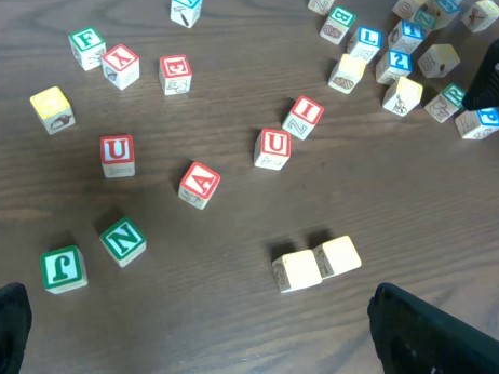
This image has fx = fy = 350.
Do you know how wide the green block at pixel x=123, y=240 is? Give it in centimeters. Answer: Around 3.0 cm, I'd say.
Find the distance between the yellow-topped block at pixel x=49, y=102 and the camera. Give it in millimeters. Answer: Depth: 345 mm.
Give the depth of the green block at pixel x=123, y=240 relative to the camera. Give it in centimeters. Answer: Estimated at 30.0 cm.
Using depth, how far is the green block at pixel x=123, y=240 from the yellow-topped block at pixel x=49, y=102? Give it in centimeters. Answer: I'd say 16.0 cm.
